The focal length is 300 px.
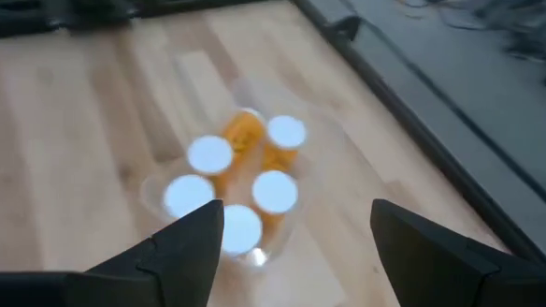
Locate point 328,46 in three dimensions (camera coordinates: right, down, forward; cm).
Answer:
(10.2, -19.6, 55.9)

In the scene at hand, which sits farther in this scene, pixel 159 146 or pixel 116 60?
pixel 116 60

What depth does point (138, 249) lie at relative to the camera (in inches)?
2.65

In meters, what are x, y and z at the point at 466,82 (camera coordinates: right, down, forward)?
(1.274, -0.466, 2.010)

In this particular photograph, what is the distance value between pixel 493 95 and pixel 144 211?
231.8 centimetres

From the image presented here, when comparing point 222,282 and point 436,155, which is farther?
point 436,155

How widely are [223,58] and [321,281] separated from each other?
0.361 meters

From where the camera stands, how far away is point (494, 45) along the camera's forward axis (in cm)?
233.3

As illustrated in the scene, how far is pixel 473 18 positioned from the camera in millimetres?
2512

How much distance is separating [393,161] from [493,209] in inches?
5.49

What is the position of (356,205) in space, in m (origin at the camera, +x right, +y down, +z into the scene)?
(0.106, 0.066, 0.385)

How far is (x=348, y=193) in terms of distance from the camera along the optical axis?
1.292 feet

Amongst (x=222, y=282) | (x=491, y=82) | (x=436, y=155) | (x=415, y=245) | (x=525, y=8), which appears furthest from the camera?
(x=525, y=8)

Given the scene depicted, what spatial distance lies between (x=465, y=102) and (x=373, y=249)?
6.320 feet

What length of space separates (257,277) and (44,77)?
0.392 metres

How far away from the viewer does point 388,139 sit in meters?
0.457

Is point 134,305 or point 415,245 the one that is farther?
point 415,245

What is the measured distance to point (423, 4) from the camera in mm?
2529

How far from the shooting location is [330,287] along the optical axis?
0.324 metres

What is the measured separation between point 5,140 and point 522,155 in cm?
219.2

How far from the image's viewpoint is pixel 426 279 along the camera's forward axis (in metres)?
0.074

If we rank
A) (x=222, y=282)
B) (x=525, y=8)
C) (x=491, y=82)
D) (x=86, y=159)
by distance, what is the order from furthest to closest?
(x=525, y=8) → (x=491, y=82) → (x=86, y=159) → (x=222, y=282)

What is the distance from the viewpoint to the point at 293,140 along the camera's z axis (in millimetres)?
337
